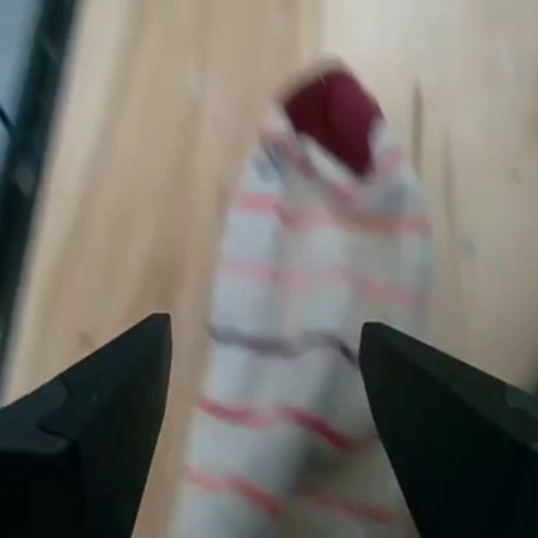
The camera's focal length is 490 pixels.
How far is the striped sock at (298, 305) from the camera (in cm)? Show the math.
Actual size ≈ 6.7 cm
Edges: (211, 299), (427, 315)
Apparent size = √((427 - 211)² + (315 - 299)²) = 217 px
Distance from the camera = focal length × actual size / apparent size = 490 × 6.7 / 217 = 15.1 cm
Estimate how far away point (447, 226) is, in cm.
15.8
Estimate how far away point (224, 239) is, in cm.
15.8
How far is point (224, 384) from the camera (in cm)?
14.6
